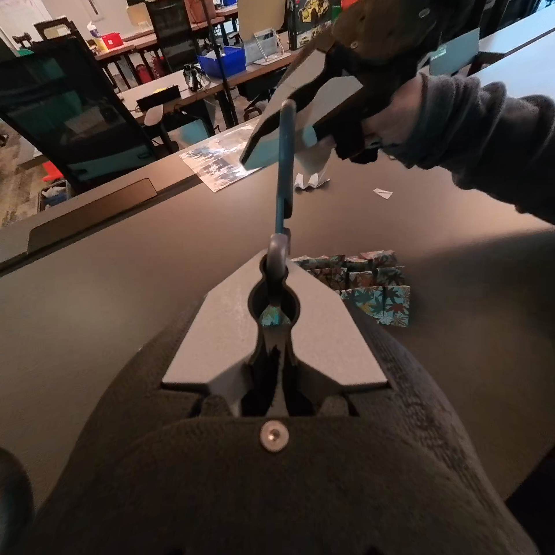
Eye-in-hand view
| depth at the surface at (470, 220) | 0.307 m |
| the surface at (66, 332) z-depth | 0.308 m |
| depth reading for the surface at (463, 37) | 0.794 m |
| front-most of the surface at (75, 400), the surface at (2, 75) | the surface at (75, 400) |
